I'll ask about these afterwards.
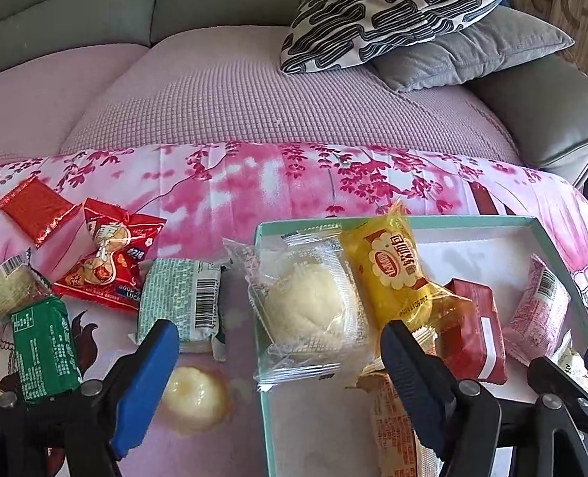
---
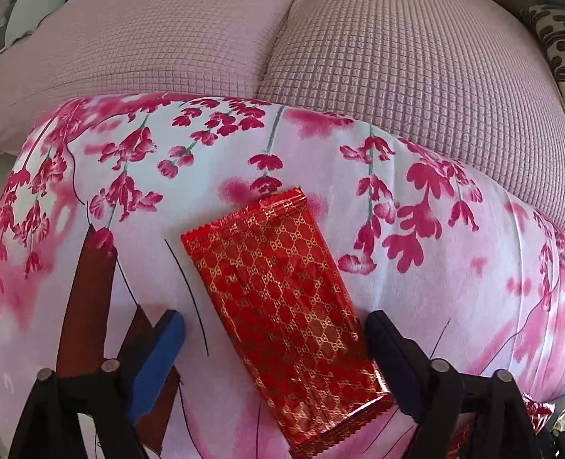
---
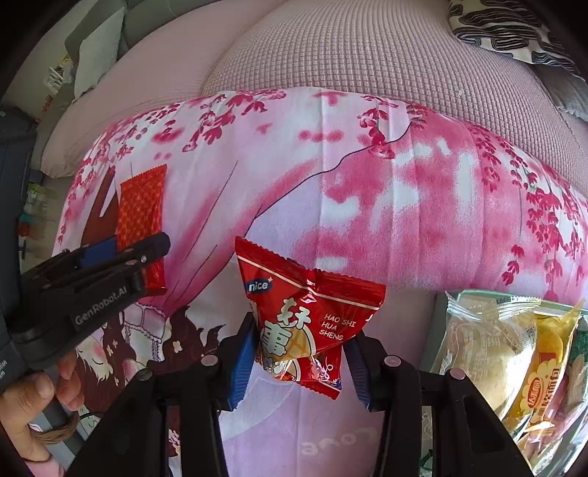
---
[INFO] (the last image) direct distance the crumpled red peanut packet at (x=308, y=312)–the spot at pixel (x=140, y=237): 6.1 inches
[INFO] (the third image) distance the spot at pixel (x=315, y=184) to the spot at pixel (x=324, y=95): 3.6 inches
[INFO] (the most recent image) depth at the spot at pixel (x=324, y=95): 6.1 inches
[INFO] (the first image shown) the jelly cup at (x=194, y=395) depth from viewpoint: 5.6 inches
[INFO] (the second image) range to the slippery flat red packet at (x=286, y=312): 4.0 inches
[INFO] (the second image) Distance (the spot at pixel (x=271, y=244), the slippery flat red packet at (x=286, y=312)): 1.2 inches
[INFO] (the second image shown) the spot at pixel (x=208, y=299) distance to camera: 4.2 inches
